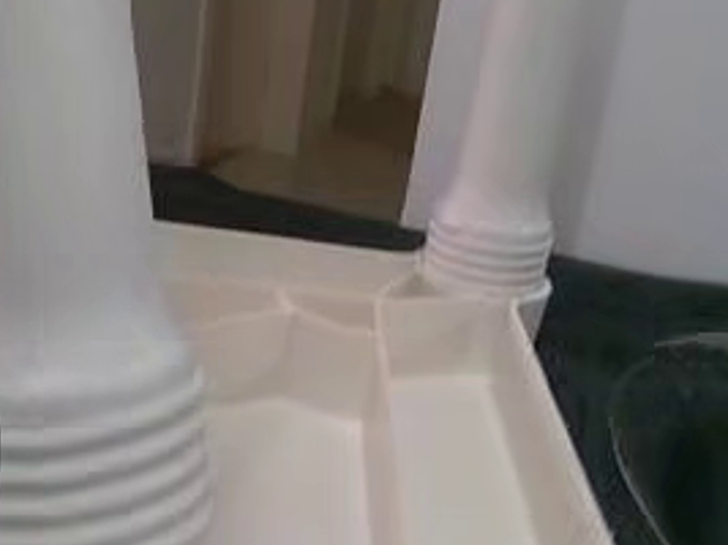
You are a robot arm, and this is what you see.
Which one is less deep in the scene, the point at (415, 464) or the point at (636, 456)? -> the point at (636, 456)
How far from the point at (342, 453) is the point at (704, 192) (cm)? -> 24.5 cm
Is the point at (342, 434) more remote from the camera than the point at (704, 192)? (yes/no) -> no
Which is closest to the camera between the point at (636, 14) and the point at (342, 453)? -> the point at (342, 453)
